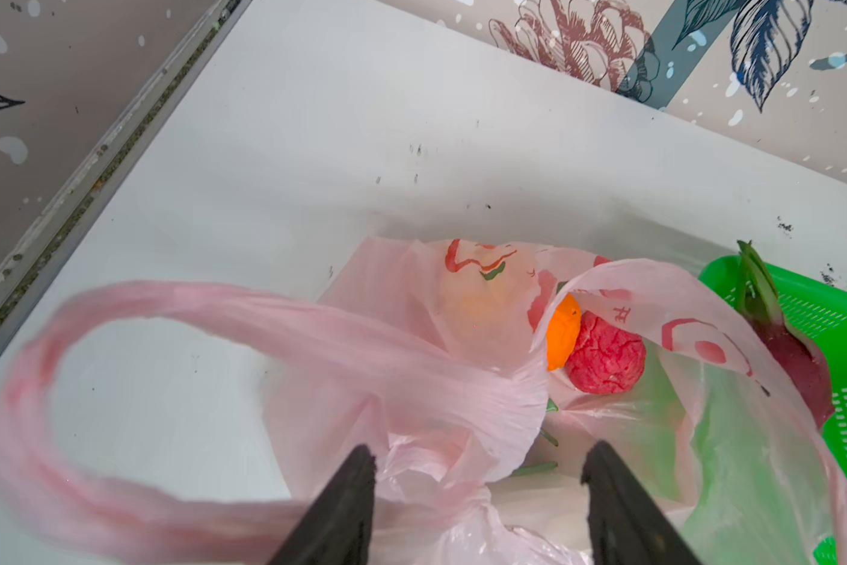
If I wanted my jaws lined up with the bumpy red fruit @ x=605, y=360, how far would I slide sideways, in centimeters?
=> right by 11cm
How far must you still advance to be level with the bumpy red fruit @ x=605, y=360, in centimeters?
=> 20cm
